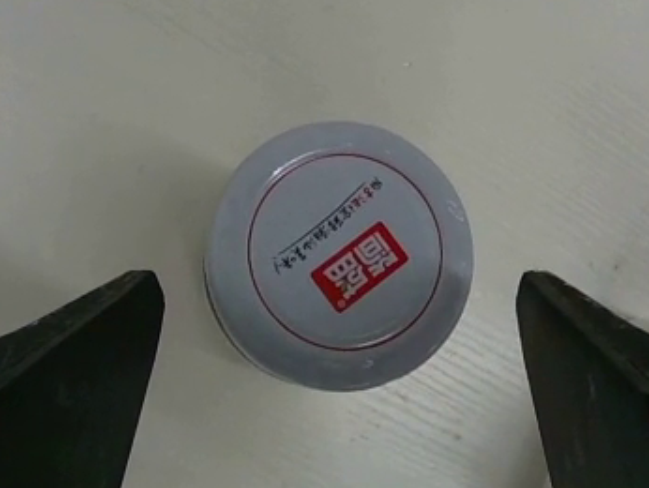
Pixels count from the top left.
Q: which of the spot at pixel [181, 342] and the spot at pixel [25, 393] does the camera see from farther away
Reply in plain English.
A: That would be the spot at pixel [181, 342].
Q: In this image, which is closer: the spot at pixel [636, 246] or the spot at pixel [559, 434]? Reply in plain English.
A: the spot at pixel [559, 434]
Q: Say the depth of the spot at pixel [229, 124]. Reply in plain English.
A: Roughly 26.0 centimeters.
Q: How far is the spot at pixel [636, 246] away from the spot at pixel [25, 393]? Reply in plain English.
A: Roughly 24.6 centimeters in a straight line.
